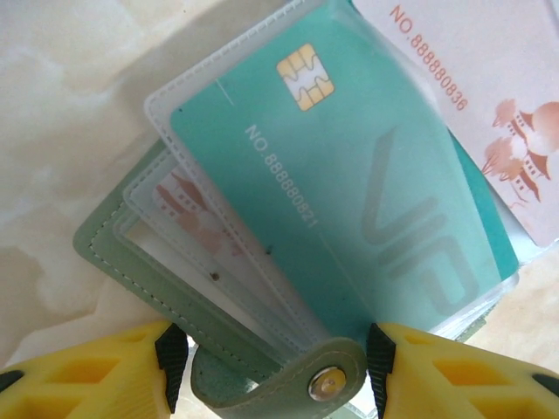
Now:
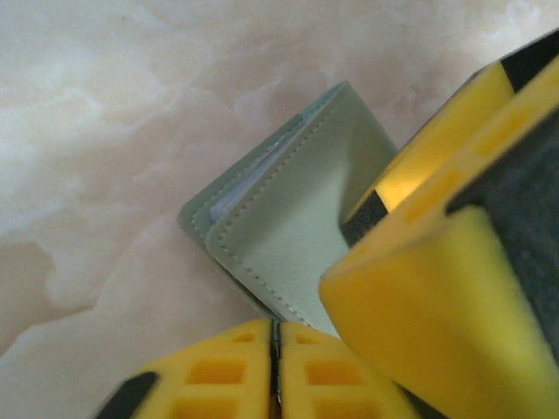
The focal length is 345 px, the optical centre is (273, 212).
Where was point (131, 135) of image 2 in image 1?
[106, 105]
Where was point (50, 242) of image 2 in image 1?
[32, 245]
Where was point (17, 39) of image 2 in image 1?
out of view
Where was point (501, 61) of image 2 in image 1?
moved
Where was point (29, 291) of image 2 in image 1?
[21, 297]
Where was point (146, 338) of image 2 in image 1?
hidden
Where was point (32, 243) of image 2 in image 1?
[13, 248]
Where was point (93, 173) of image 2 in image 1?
[65, 160]
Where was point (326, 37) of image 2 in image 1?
out of view
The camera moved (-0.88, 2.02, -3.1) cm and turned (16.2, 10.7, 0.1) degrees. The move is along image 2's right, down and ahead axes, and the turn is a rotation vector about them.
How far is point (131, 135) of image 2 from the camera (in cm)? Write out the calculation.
In image 1: (106, 105)
Lens distortion: small
Corrected for the turn = (106, 105) rotated by (-16.2, -10.7, -0.1) degrees = (28, 200)
Shift in x = 28 - 131 = -103 px
Pixels from centre = 28 - 273 = -245 px
Depth = (focal length * move right - pixels from centre * move ahead) / shift = (345 * (-0.88) - (-245) * (-3.1)) / (-103) = (-303.6 - 759.5) / (-103) = -1063.1 / (-103) = 10.3 cm
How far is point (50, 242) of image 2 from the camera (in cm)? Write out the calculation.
In image 1: (32, 245)
Lens distortion: small
Corrected for the turn = (32, 245) rotated by (-16.2, -10.7, -0.1) degrees = (-106, 366)
Shift in x = -106 - 50 = -156 px
Pixels from centre = -106 - 273 = -379 px
Depth = (focal length * move right - pixels from centre * move ahead) / shift = (345 * (-0.88) - (-379) * (-3.1)) / (-156) = (-303.6 - 1174.9) / (-156) = -1478.5 / (-156) = 9.5 cm
